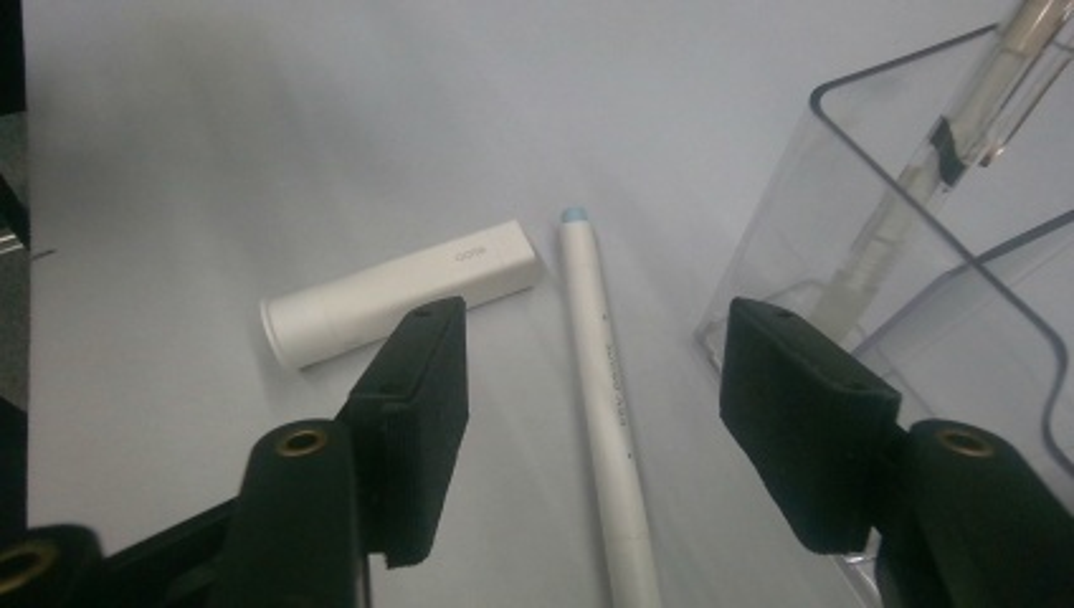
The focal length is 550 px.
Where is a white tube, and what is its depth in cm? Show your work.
Location: (398, 290)
Edge pixels: (270, 339), (535, 253)
Apparent size = sqrt((535 - 270)^2 + (339 - 253)^2) = 279 px
Physical size ≈ 8.9 cm
Distance = focal length * physical size / apparent size = 550 * 8.9 / 279 = 17.5 cm
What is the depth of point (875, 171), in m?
0.099
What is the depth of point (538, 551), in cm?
16.0
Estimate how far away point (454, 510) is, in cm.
16.5
